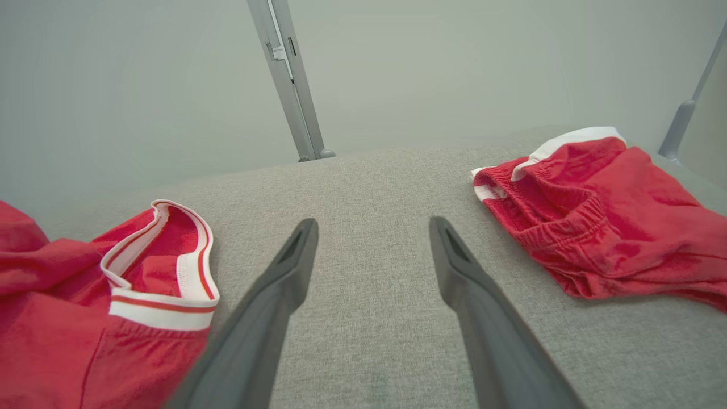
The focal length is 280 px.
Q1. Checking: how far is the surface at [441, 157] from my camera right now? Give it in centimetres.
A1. 35.4cm.

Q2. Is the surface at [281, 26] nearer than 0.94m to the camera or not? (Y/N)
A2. Y.

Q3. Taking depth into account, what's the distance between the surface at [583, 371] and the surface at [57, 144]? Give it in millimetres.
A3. 1073mm.

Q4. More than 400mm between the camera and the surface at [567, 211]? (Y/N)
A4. N.

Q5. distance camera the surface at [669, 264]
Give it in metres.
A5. 0.153m.

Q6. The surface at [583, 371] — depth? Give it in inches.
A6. 5.6in.

